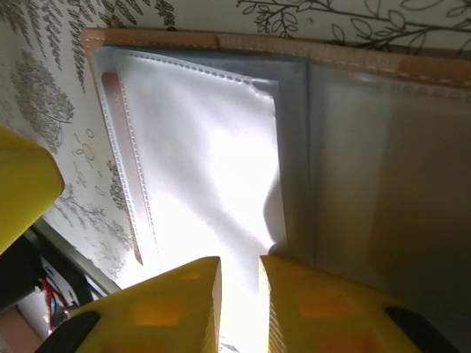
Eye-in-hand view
Input: Work out how far left or right the limp sleeve at pixel column 209, row 150 is from the claw. A rough figure will do.
Output: That's 1 centimeter left.
Input: Is the limp sleeve at pixel column 209, row 150 higher or lower than the gripper's aim point in the wrist camera, and by what distance? A rough figure will do.
Output: Target offset 3 centimeters up.
Input: Find the distance between the limp sleeve at pixel column 209, row 150 and the camera. A rough figure will do.
Output: It's about 10 centimeters away.
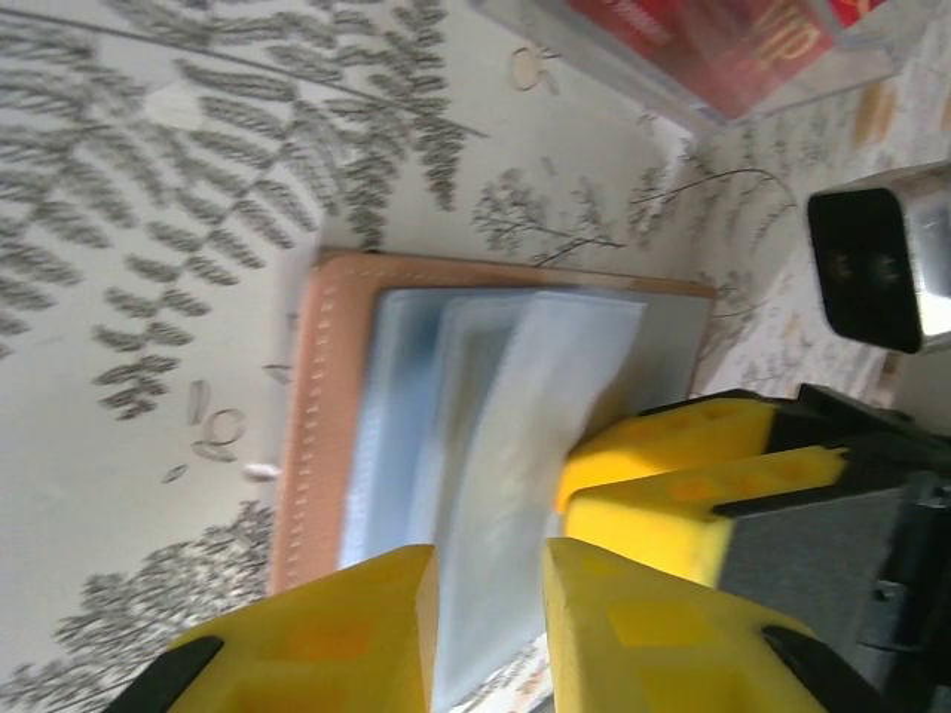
Input: Work out how far left or right the credit cards at pixel column 699, row 37 is from the claw. A rough figure will do.
Output: That's 5 centimeters right.
Input: Is the credit cards at pixel column 699, row 37 higher or lower than the gripper's aim point in the wrist camera, and by what distance? A rough figure will do.
Output: Target offset 8 centimeters up.
Input: Find the distance between the credit cards at pixel column 699, row 37 and the camera. A rough figure will do.
Output: It's about 12 centimeters away.
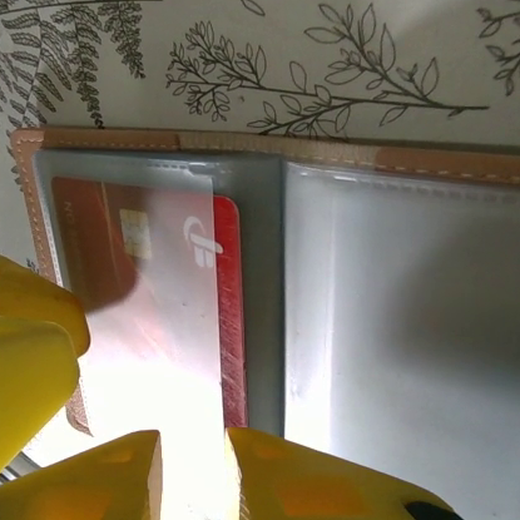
Input: Is the card holder at pixel column 159, row 140 higher or lower than the gripper's aim point in the wrist camera, and by what distance? A rough figure will do.
Output: Target offset 5 centimeters up.
Input: Find the distance between the credit card at pixel column 159, row 254 and the camera. A rough figure will do.
Output: It's about 11 centimeters away.
